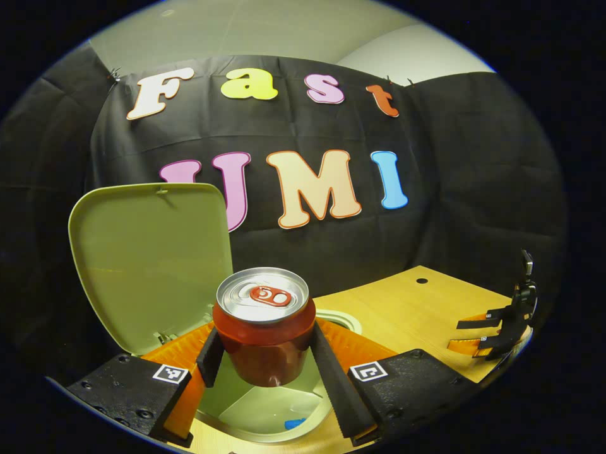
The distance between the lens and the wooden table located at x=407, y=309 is 61 centimetres.
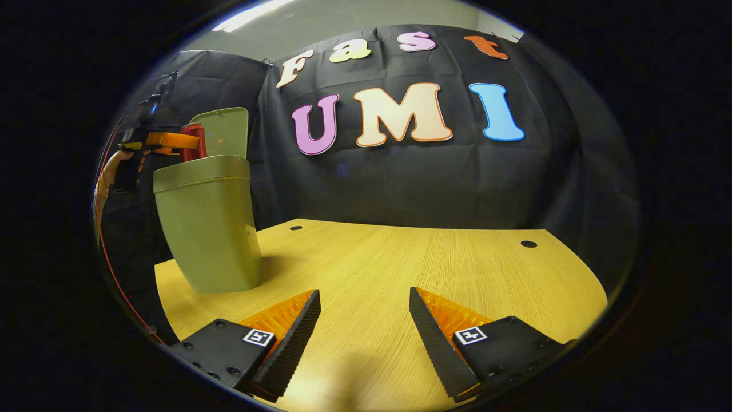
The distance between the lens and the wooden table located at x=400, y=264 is 40 centimetres.
